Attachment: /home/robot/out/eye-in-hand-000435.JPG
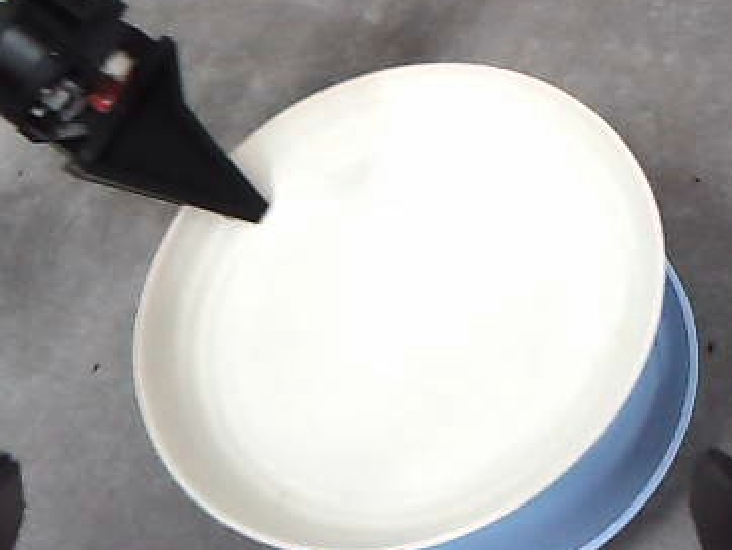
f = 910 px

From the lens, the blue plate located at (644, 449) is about 343 millimeters away.
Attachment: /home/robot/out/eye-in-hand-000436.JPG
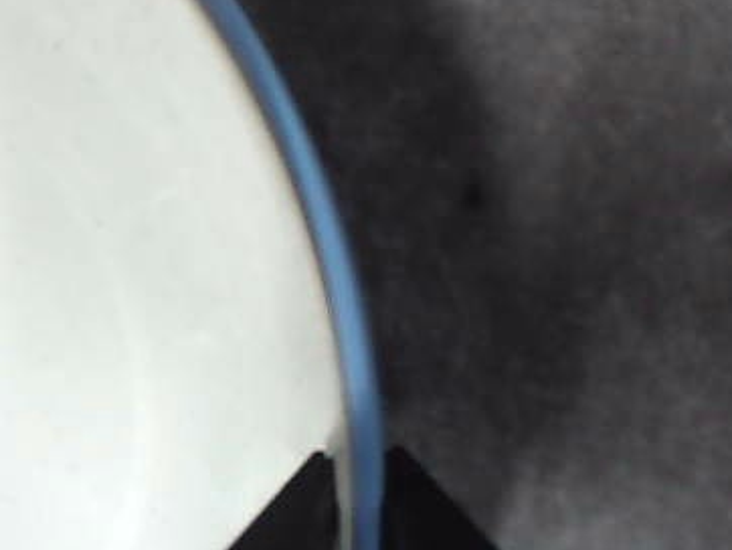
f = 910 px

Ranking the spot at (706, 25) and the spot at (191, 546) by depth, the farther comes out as the spot at (191, 546).
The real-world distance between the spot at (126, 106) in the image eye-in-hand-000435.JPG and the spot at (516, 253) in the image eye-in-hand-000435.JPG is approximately 157 millimeters.
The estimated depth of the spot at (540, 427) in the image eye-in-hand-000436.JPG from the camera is 127 millimeters.
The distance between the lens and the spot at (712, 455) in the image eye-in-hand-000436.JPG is 119 millimeters.
